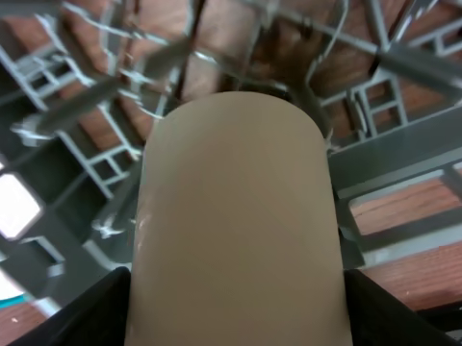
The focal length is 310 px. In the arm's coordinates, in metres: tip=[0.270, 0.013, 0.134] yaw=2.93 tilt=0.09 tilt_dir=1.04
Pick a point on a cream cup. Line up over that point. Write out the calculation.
Cream cup: at (234, 221)
Going straight down, the gripper lands at: (242, 129)
Error right in the image: about 0.000 m
Error up in the image: about 0.028 m (measured in the arm's xy plane; from this camera angle, the point appears below the landing spot)
Image right, in the arm's axes = (cos(yaw), sin(yaw)) = (cos(2.93), sin(2.93)) = (-0.978, 0.210)
Image up, in the arm's axes = (-sin(yaw), cos(yaw)) = (-0.210, -0.978)
Move = error right * image right + error up * image up = 0.000 * (-0.978, 0.210) + 0.028 * (-0.210, -0.978) = (-0.006, -0.027) m
New position = tip + move = (0.270, 0.013) + (-0.006, -0.027) = (0.264, -0.014) m
Length of the move = sqrt((-0.006)^2 + (-0.027)^2) = 0.028 m
Already lined up (within 0.02 m)? 0.028 >= 0.02, so no
